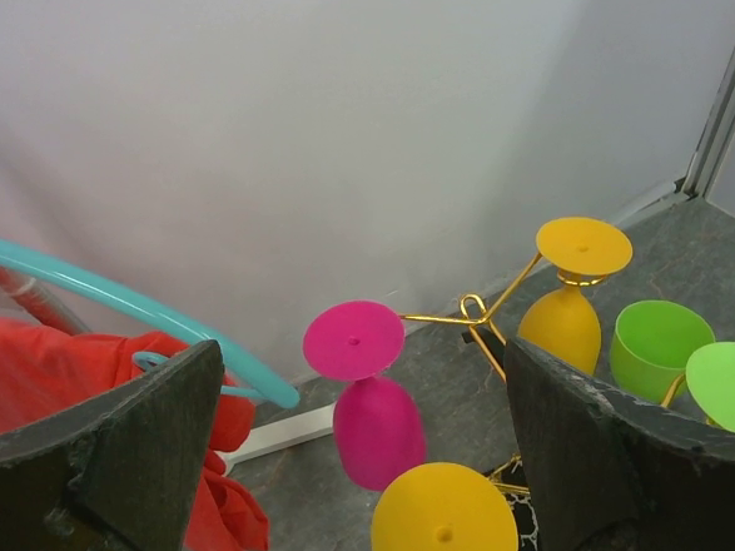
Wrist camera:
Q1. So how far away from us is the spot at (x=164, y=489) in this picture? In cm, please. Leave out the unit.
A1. 10.5

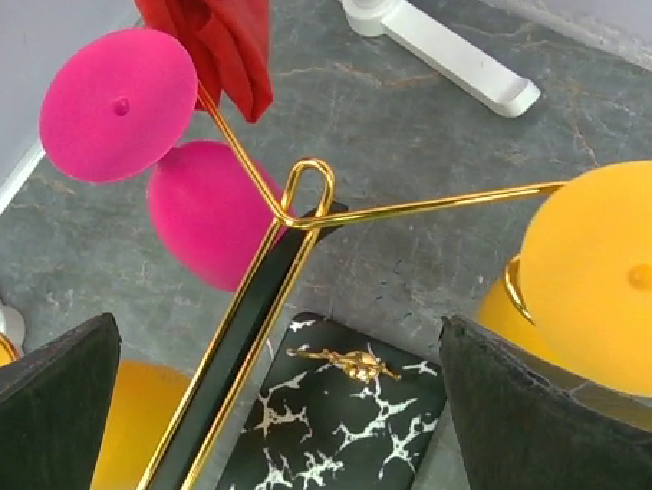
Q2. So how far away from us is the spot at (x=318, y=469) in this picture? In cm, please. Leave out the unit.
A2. 43.1

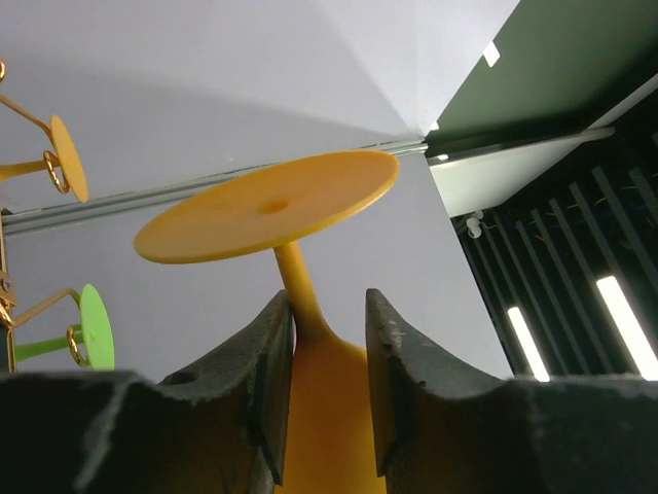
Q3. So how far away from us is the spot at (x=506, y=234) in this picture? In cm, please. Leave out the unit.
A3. 240.8

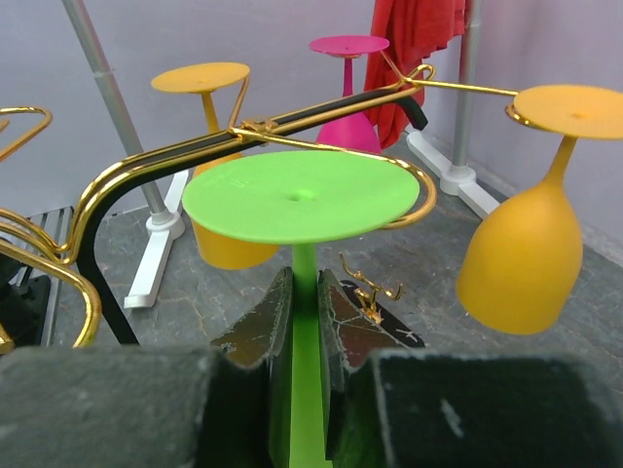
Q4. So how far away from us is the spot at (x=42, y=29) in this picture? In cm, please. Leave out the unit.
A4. 57.3

